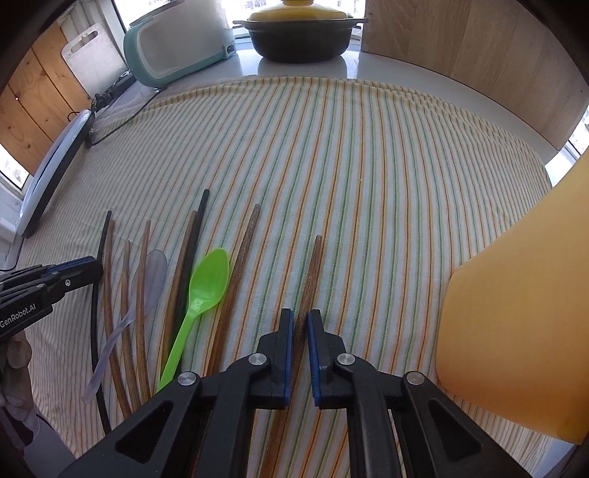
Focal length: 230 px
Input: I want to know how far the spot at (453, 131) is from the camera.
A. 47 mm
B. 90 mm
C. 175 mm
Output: C
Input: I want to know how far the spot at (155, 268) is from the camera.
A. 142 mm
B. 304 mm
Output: A
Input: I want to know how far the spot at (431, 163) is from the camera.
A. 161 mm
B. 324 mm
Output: A
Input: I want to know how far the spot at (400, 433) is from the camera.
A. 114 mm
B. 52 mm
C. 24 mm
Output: B
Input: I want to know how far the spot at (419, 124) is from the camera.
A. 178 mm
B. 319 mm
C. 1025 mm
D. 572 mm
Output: A
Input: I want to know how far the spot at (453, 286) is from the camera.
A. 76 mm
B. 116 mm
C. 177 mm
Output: B
